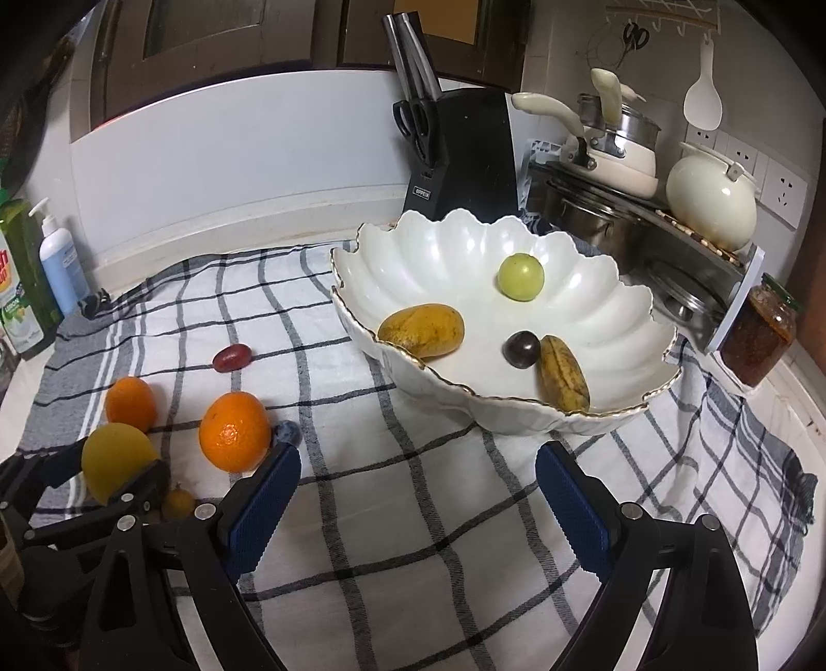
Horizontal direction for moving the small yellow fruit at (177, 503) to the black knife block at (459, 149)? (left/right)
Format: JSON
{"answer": "right"}
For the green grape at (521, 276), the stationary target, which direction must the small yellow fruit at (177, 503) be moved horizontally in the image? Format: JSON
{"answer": "right"}
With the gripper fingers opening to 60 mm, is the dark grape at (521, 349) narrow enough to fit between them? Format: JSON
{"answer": true}
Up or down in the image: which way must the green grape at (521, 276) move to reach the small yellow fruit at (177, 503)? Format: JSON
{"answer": "down"}
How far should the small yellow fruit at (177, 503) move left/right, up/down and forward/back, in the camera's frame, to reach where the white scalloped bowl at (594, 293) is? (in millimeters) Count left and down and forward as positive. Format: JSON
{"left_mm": -323, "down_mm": -148, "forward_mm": 170}
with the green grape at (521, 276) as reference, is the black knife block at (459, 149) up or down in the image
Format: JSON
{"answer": "up"}
